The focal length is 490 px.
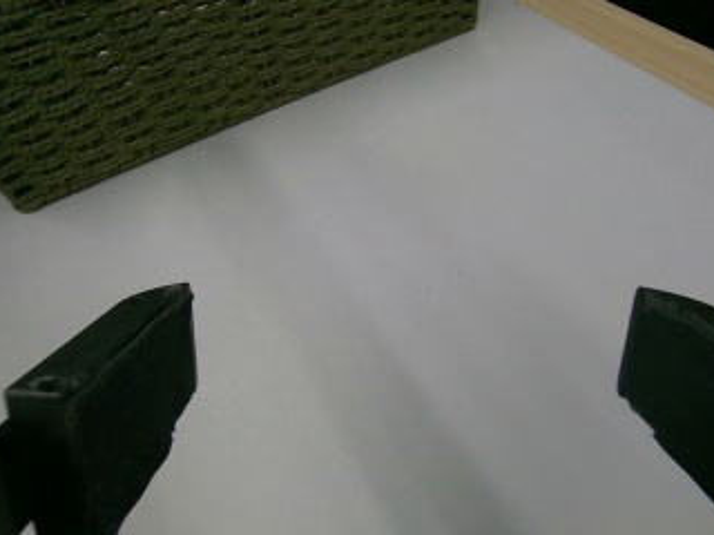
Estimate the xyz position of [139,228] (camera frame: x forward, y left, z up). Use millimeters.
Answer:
(306, 137, 25)

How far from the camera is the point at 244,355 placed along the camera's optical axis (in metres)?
0.247

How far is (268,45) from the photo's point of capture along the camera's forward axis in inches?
13.06

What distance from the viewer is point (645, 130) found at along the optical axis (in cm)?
32.1

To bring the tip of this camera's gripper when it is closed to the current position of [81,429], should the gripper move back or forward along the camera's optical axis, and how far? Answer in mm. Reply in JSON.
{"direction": "back", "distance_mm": 53}

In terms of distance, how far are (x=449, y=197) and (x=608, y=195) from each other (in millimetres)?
94

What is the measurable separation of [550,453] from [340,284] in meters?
0.131

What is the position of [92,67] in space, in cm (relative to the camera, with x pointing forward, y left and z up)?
(28.4, 15.6, 11.8)

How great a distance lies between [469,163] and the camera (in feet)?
1.037

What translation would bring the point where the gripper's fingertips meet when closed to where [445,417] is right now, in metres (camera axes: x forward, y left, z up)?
(0.107, -0.031, -0.062)

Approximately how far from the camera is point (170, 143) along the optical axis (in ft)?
1.122

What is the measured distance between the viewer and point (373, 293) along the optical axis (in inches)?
10.36

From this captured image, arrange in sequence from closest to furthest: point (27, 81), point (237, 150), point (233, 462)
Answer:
point (233, 462) → point (27, 81) → point (237, 150)

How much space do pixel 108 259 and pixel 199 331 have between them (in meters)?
0.085

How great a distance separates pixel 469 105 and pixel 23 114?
28.7 centimetres

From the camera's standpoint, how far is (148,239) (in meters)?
0.301

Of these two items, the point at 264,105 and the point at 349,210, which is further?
the point at 264,105

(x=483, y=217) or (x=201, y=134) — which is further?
(x=201, y=134)

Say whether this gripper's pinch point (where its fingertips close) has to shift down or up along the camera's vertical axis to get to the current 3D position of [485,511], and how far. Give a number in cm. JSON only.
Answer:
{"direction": "down", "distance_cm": 9.3}

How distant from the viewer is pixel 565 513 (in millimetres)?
193

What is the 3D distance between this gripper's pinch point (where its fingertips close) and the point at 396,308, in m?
0.145

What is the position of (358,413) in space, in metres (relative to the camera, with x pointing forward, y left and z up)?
(0.224, -0.001, -0.068)

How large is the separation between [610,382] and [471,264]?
0.293 feet

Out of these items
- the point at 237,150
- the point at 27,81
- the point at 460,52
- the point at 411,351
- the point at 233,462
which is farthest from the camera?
the point at 460,52

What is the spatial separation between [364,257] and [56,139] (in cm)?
20.8

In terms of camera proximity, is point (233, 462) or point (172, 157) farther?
point (172, 157)

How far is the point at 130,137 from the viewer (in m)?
0.325
